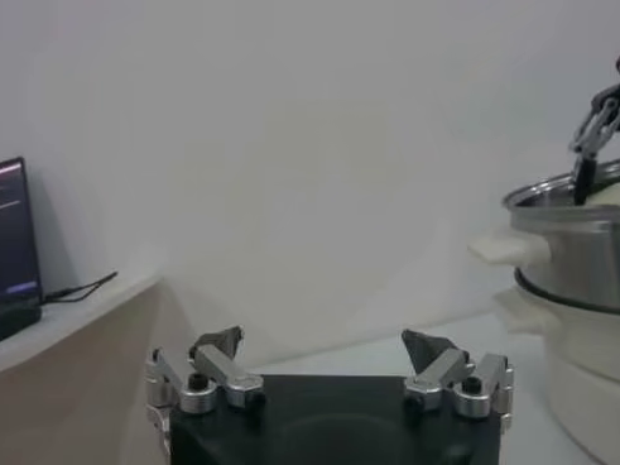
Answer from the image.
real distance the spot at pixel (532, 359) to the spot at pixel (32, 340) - 58.3 centimetres
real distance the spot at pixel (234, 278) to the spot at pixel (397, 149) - 35.2 centimetres
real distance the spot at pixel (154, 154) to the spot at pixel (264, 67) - 24.0 centimetres
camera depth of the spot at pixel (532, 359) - 51.5 centimetres
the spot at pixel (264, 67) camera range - 67.9 centimetres
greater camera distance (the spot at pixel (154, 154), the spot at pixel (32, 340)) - the spot at pixel (154, 154)
